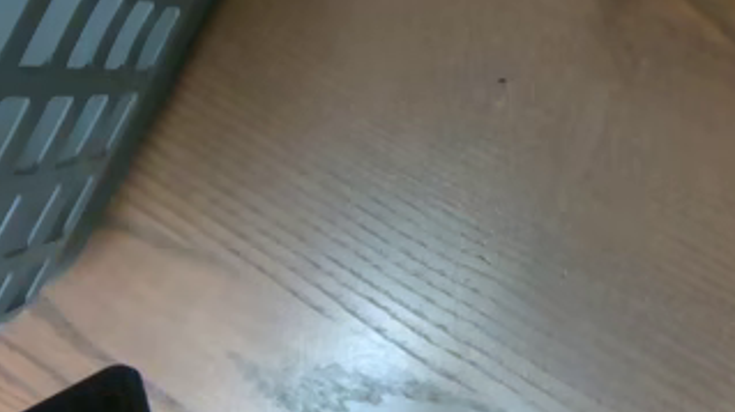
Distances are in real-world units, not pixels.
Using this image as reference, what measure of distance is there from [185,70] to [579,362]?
8.29 inches

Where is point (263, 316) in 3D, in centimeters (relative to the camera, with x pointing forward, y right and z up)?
(34.2, -4.3, -4.7)

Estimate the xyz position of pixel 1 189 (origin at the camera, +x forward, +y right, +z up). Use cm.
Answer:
(25.1, -10.9, 0.6)

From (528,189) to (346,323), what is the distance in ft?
0.319

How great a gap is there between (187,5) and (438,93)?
0.103 meters

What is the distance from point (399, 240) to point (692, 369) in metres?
0.135

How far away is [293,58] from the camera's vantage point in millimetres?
327

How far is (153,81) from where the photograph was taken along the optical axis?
12.03 inches

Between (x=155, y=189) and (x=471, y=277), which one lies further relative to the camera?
(x=155, y=189)

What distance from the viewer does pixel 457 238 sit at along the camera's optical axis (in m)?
0.318

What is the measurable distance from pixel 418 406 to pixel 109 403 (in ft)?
0.813

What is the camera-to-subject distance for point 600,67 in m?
0.296

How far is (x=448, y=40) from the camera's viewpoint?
1.018 feet

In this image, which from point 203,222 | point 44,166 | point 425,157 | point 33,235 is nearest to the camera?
point 44,166

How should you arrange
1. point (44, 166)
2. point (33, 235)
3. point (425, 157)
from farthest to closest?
point (425, 157), point (33, 235), point (44, 166)

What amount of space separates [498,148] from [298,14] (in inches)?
4.05

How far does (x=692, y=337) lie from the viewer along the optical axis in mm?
299

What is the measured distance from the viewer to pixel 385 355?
331 mm

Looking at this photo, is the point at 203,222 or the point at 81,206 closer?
the point at 81,206

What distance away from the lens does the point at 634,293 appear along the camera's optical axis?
0.992 feet

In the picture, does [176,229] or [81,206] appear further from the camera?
[176,229]

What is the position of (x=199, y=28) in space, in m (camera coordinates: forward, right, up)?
(0.330, -0.070, 0.076)

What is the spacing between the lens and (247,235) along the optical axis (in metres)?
0.340
